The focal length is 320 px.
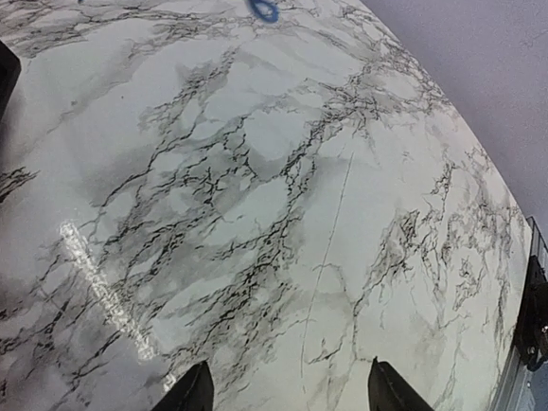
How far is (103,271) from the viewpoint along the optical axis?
5.75 inches

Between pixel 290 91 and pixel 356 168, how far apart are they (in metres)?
0.089

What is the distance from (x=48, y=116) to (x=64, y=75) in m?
0.038

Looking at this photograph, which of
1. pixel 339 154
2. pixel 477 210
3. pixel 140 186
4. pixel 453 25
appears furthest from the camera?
pixel 453 25

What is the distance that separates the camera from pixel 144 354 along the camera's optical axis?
0.138 meters

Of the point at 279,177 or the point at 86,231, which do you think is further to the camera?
the point at 279,177

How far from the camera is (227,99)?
23.2 cm

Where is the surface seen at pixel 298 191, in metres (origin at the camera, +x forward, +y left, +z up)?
(0.225, -0.017, 0.010)

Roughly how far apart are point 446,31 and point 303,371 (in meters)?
0.581

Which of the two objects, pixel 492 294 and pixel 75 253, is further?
pixel 492 294

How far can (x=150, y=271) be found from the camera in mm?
158

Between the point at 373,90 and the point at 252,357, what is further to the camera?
the point at 373,90

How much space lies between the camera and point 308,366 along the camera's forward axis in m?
0.174

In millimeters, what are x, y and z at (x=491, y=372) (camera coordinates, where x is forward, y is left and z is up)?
(246, -225, -173)

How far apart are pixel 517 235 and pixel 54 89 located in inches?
23.02

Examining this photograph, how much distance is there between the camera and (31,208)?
13.9 centimetres

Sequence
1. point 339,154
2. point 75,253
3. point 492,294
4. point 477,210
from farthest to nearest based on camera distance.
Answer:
point 477,210
point 492,294
point 339,154
point 75,253

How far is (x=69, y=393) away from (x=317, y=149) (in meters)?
0.236

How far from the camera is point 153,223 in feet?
0.556

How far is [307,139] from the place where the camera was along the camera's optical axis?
253 mm

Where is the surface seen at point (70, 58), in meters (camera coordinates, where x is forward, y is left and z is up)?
(0.184, 0.148, 0.107)

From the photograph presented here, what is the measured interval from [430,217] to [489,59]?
373mm

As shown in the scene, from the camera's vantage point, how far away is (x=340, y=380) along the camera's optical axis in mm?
178
